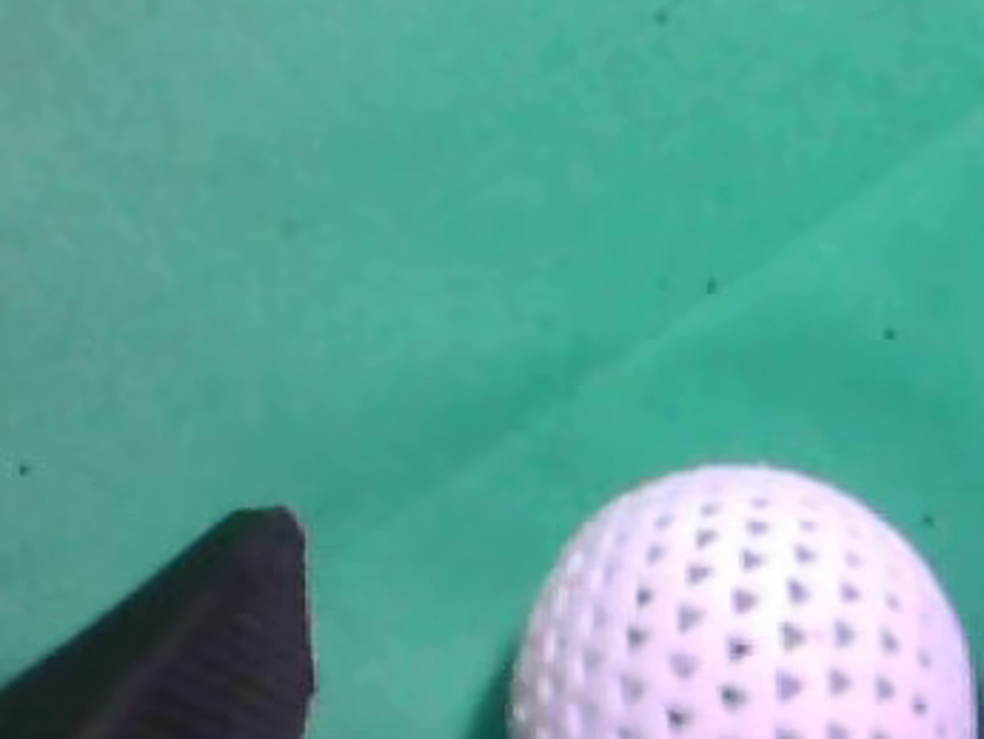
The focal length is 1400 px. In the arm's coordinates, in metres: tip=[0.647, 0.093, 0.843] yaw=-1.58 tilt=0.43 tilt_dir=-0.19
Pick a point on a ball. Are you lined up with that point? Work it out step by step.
Ball: pixel (742, 714)
Where the gripper would land: (711, 617)
Error right in the picture ≈ 0.001 m
Error up in the picture ≈ -0.004 m
Picture right, in the arm's axes = (cos(yaw), sin(yaw)) = (cos(-1.58), sin(-1.58)) = (-0.009, -1.000)
Picture up, in the arm's axes = (-sin(yaw), cos(yaw)) = (1.000, -0.009)
Move = error right · picture right + error up · picture up = 0.001 · (-0.009, -1.000) + (-0.004) · (1.000, -0.009) = (-0.004, -0.001) m
Goal = tip + move = (0.647, 0.093) + (-0.004, -0.001) = (0.643, 0.092) m
Distance to move = √((-0.004)² + (-0.001)²) = 0.004 m
Lined up (within 0.02 m)? 0.004 < 0.02, so yes
